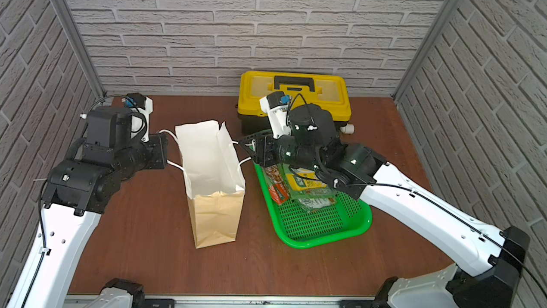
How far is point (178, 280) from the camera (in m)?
0.811
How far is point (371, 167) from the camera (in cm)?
50.2
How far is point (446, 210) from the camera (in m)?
0.447
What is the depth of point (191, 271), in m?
0.823
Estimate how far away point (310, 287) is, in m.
0.806
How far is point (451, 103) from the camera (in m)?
0.964
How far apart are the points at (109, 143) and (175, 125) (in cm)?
31.9
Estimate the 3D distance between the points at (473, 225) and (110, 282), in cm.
67.2
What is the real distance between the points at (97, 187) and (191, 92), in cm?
86.1
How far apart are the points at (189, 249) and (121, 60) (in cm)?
71.2
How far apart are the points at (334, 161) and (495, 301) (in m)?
0.271
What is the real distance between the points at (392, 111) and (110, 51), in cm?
107.9
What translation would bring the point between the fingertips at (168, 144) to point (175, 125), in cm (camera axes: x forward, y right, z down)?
9.7, -0.2, -4.2
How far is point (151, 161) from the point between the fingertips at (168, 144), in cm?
10.8
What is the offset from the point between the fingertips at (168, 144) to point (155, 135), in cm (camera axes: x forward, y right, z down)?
-10.8, -0.2, -2.3
